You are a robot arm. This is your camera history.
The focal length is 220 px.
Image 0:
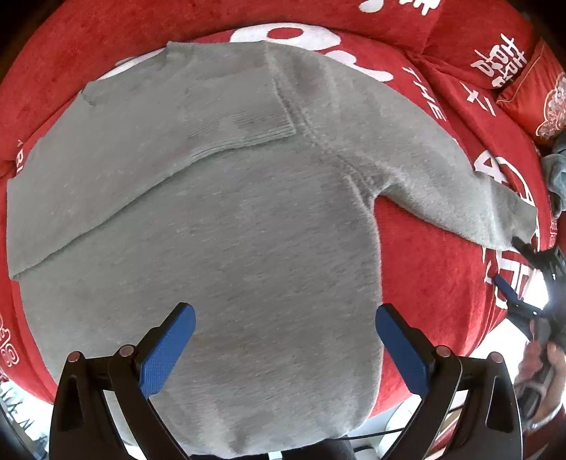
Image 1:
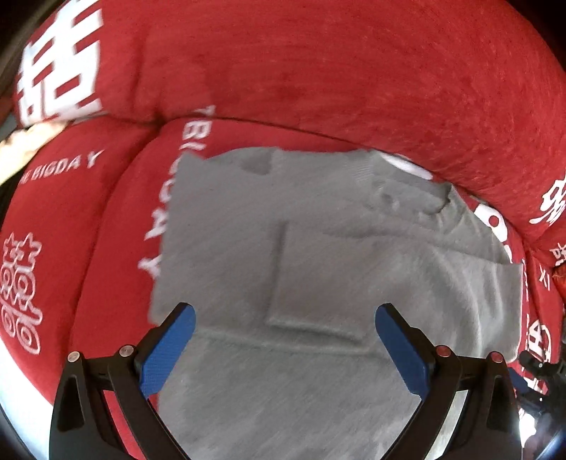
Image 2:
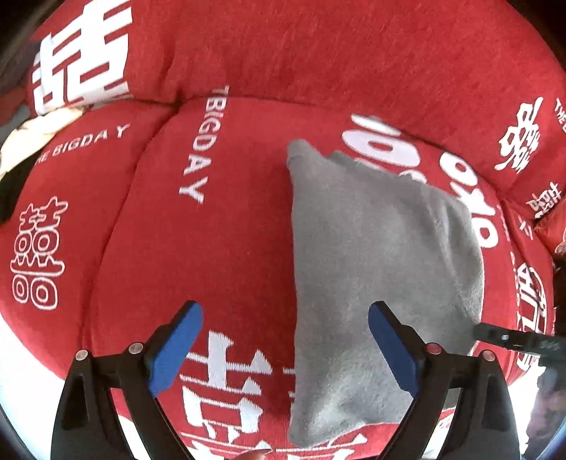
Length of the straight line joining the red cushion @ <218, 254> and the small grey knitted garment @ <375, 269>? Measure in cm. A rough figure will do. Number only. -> 14
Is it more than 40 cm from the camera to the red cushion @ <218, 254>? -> no
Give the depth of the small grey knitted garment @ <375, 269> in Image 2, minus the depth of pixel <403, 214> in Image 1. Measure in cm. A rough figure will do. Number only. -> -4
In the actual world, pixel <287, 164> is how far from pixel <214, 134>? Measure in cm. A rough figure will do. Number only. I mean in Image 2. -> 12
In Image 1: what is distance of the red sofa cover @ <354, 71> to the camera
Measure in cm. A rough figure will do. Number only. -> 13
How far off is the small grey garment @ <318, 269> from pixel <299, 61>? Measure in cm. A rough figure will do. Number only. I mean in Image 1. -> 18
